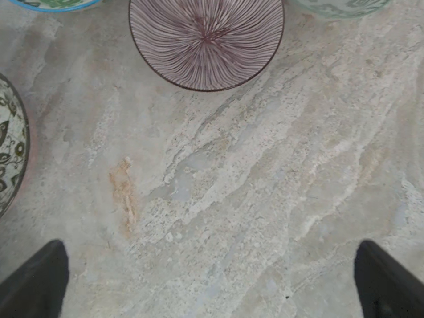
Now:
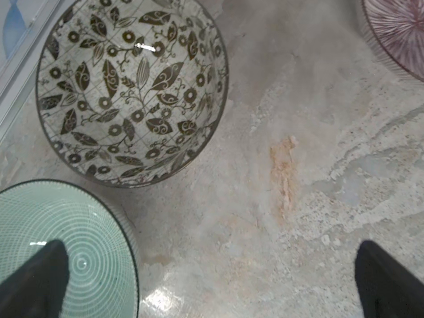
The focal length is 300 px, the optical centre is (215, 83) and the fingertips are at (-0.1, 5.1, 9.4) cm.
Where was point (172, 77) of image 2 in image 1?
[2, 136]
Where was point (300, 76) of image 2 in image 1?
[125, 103]
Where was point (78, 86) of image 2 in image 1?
out of view
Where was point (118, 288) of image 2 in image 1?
out of view
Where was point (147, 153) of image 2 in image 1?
out of view
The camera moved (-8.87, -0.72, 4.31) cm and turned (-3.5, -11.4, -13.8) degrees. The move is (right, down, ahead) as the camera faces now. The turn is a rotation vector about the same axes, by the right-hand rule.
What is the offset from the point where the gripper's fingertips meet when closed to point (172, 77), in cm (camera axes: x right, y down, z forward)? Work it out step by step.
Same point in image 1: (2, 136)
Lens distortion: small
Corrected for the turn = (2, 136) rotated by (3.5, 11.4, 13.8) degrees = (78, 73)
Disparity in x = 78 − 172 = -94 px
Pixels from centre = 78 − 215 = -137 px
Depth = (focal length × move right − pixels from centre × move ahead) ÷ disparity = (300 × (-8.87) − (-137) × 4.31) ÷ (-94) = (-2661 − (-590.47)) ÷ (-94) = -2070.53 ÷ (-94) = 22.0 cm
Right of the camera = (x − centre x) × depth ÷ focal length = (172 − 215) × 22.0 ÷ 300 = -3.2 cm
Down from the camera = (y − centre y) × depth ÷ focal length = (77 − 83) × 22.0 ÷ 300 = -0.4 cm
From the fingertips = (right, down, depth) − fingertips = (-3.2, -0.4, 22.0) − (-0.1, 5.1, 9.4) = (-3.1, -5.5, 12.6) cm
Between the fingers? no
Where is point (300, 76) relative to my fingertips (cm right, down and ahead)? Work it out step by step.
Same point in image 1: (125, 103)
Lens distortion: small
Corrected for the turn = (125, 103) rotated by (3.5, 11.4, 13.8) degrees = (187, 70)
Disparity in x = 187 − 300 = -113 px
Pixels from centre = 187 − 215 = -28 px
Depth = (focal length × move right − pixels from centre × move ahead) ÷ disparity = (300 × (-8.87) − (-28) × 4.31) ÷ (-113) = (-2661 − (-120.68)) ÷ (-113) = -2540.32 ÷ (-113) = 22.5 cm
Right of the camera = (x − centre x) × depth ÷ focal length = (300 − 215) × 22.5 ÷ 300 = 6.4 cm
Down from the camera = (y − centre y) × depth ÷ focal length = (76 − 83) × 22.5 ÷ 300 = -0.5 cm
From the fingertips = (right, down, depth) − fingertips = (6.4, -0.5, 22.5) − (-0.1, 5.1, 9.4) = (6.5, -5.6, 13.1) cm
Between the fingers? no
